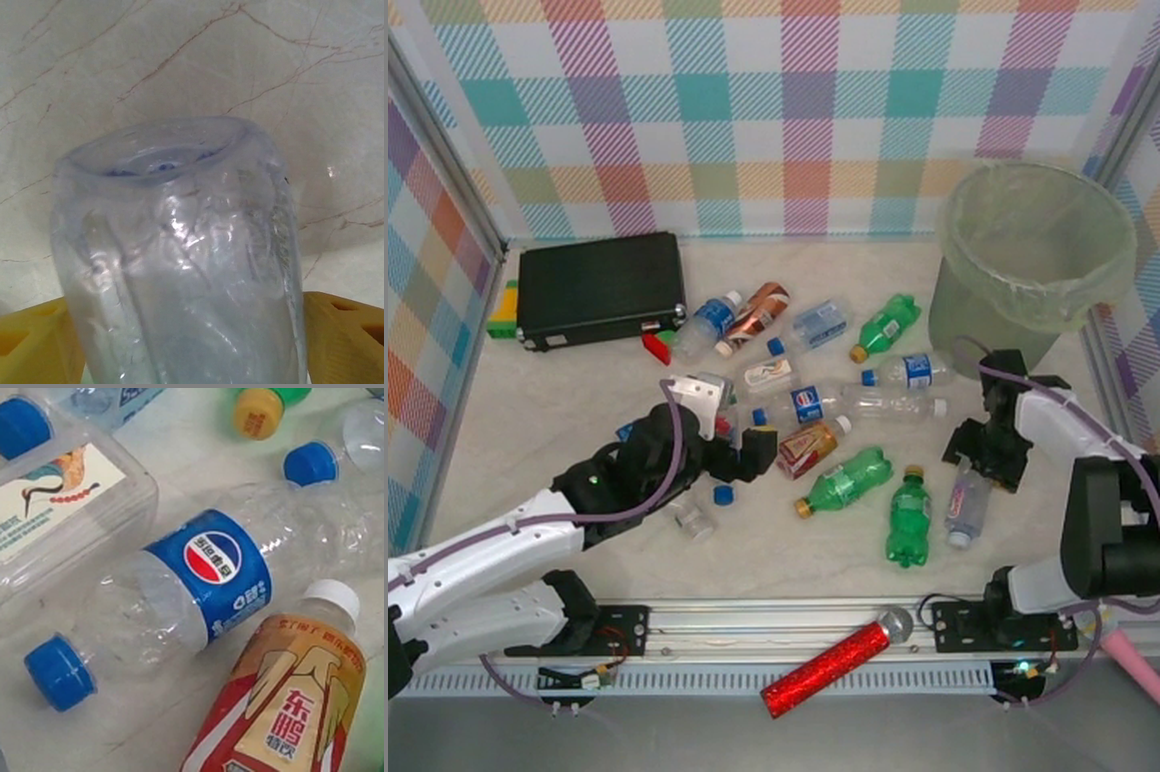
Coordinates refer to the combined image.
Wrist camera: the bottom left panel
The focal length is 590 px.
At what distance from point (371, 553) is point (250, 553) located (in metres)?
0.076

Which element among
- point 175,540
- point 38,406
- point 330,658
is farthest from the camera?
point 38,406

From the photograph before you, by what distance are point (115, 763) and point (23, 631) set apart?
0.076m

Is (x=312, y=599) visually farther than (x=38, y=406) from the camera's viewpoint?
No

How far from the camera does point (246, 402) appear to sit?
36.1cm

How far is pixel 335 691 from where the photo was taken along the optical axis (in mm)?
246

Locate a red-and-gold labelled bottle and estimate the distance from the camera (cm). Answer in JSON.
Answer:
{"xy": [277, 733], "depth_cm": 22.9}

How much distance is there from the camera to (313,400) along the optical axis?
1.452ft

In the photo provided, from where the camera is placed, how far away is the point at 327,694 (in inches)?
9.56

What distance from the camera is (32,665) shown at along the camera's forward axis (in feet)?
0.833

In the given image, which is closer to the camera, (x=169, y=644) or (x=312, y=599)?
(x=169, y=644)

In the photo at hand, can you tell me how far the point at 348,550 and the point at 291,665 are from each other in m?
0.085

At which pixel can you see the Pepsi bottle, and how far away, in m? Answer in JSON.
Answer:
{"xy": [210, 573], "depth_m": 0.265}

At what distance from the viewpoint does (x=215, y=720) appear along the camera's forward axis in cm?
23.7

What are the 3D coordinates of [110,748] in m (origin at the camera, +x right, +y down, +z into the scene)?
(-0.036, 0.076, 0.270)

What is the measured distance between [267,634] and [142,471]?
97 millimetres

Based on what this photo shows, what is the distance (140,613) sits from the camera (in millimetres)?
257

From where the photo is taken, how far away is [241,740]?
0.738 ft

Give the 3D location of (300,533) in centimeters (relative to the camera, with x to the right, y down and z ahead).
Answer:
(5.4, -2.3, 29.0)
